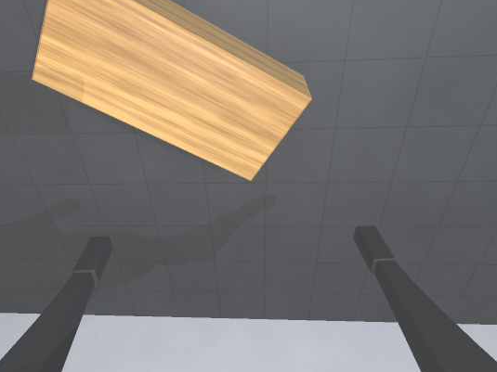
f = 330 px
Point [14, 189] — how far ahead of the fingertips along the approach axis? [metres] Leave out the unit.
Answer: 0.071
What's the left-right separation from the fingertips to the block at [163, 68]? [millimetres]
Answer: 27 left
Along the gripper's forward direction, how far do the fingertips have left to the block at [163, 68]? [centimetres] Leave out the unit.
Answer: 2.5
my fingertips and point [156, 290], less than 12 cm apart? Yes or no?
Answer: no
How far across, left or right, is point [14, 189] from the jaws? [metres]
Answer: 0.138 left
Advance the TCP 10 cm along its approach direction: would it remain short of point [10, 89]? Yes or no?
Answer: no
